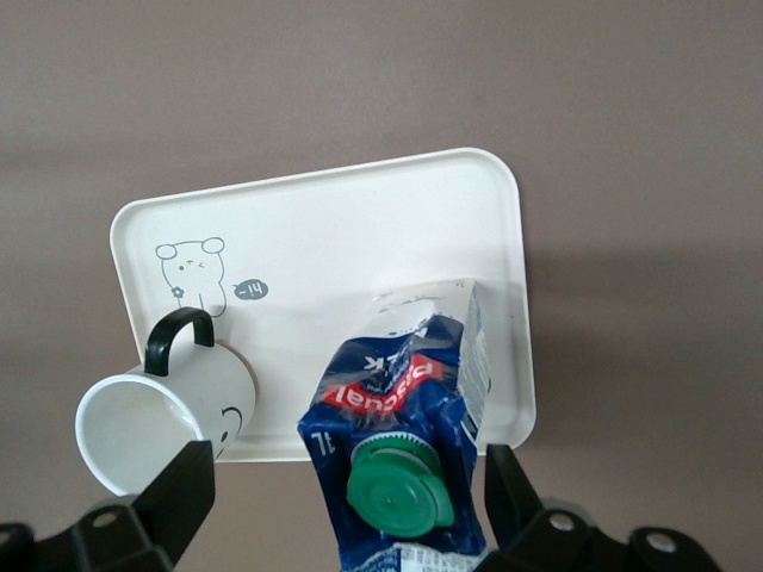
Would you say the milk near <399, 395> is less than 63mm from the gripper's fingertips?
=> Yes.
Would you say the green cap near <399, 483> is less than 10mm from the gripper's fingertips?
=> No.
